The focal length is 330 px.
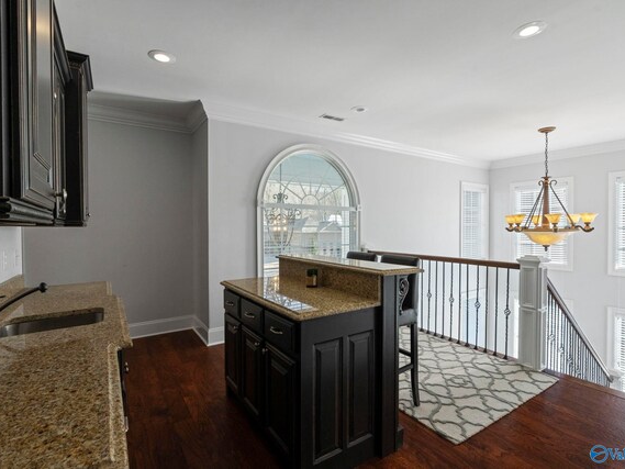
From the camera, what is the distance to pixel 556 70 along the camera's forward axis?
310 centimetres

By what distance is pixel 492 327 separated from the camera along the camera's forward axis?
691 cm

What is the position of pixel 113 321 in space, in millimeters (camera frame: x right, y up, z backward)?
(-999, -436, -1645)

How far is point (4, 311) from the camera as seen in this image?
177cm

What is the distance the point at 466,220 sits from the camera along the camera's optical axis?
697 centimetres

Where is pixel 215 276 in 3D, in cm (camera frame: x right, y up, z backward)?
(-115, -49, -390)

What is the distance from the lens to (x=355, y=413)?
192cm

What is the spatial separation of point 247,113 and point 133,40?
5.43 ft

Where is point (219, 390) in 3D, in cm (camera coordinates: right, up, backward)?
(-80, -133, -282)

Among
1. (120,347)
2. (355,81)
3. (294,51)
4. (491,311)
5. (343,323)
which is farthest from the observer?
(491,311)

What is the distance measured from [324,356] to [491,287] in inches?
251

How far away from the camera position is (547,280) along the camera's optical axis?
318 cm

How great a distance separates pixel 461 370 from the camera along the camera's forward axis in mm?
3210

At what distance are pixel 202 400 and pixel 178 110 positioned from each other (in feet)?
10.5

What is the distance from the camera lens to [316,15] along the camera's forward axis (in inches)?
89.6

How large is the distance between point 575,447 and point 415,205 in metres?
4.37

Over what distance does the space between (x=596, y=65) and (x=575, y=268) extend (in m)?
4.26

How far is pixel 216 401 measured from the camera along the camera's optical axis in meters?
2.64

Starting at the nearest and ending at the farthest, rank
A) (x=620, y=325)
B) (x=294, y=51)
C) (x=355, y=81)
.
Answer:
(x=294, y=51)
(x=355, y=81)
(x=620, y=325)

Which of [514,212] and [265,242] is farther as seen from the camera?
[514,212]

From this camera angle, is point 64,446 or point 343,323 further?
point 343,323

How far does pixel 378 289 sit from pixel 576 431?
1733 mm
